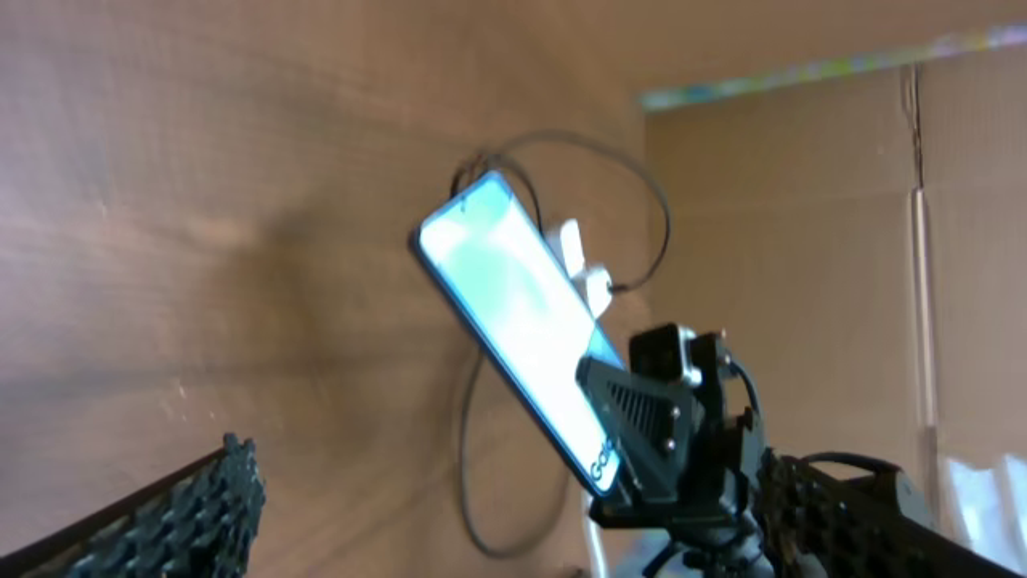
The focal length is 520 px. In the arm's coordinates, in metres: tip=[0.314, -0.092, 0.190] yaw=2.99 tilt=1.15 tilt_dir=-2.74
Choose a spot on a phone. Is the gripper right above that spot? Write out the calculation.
Phone: at (490, 264)
Where the gripper would land: (12, 386)
Gap right in the picture ~ 0.131 m
Gap up in the picture ~ 0.052 m
Picture right, in the arm's axes = (cos(yaw), sin(yaw)) = (cos(2.99), sin(2.99)) = (-0.989, 0.151)
Picture up, in the arm's axes = (-sin(yaw), cos(yaw)) = (-0.151, -0.989)
Move = gap right * picture right + gap up * picture up = 0.131 * (-0.989, 0.151) + 0.052 * (-0.151, -0.989) = (-0.137, -0.032) m
New position = tip + move = (0.314, -0.092) + (-0.137, -0.032) = (0.177, -0.124) m
Distance to move = sqrt((-0.137)**2 + (-0.032)**2) = 0.141 m
Lined up (within 0.02 m)? 0.141 >= 0.02, so no
